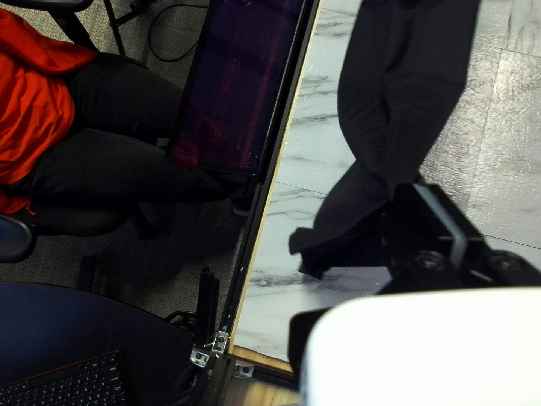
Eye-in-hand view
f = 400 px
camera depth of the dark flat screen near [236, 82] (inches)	28
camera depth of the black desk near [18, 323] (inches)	32
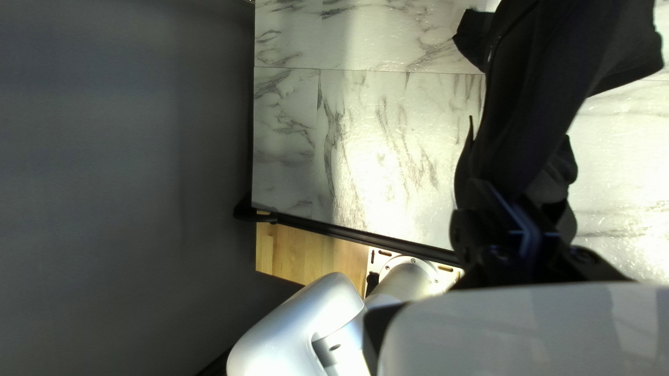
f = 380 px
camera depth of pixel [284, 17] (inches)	29
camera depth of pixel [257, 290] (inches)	40
